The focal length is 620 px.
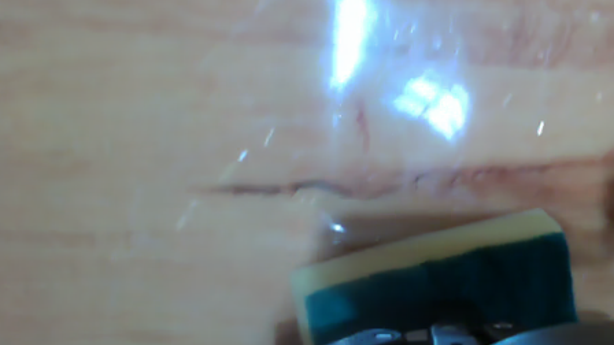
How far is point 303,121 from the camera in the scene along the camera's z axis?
24.6 cm

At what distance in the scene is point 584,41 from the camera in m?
0.234

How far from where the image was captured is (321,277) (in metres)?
0.213

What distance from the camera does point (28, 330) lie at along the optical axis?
0.858 ft

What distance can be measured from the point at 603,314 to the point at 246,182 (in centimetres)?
15.2

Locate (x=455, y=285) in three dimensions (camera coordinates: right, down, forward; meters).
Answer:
(0.049, 0.037, 0.200)

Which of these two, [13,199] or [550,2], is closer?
[550,2]

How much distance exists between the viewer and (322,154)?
0.807ft

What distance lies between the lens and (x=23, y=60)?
0.835 feet

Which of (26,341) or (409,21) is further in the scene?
(26,341)

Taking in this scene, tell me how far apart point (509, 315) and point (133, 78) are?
167 millimetres

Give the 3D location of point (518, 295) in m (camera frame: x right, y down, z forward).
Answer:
(0.069, 0.040, 0.198)

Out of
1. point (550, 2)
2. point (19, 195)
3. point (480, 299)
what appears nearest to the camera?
point (480, 299)

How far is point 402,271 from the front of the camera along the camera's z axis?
0.662 ft

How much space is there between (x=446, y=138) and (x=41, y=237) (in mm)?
167

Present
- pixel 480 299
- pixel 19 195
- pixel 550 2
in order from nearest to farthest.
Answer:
1. pixel 480 299
2. pixel 550 2
3. pixel 19 195

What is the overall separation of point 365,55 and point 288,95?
0.112 ft

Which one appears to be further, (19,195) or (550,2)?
(19,195)

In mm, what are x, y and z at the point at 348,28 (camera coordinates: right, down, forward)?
(16, -57, 242)

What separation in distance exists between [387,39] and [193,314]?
135 millimetres

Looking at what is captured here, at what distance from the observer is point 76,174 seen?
0.839ft

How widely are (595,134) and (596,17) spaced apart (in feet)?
0.149

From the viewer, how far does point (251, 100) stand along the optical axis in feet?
0.811
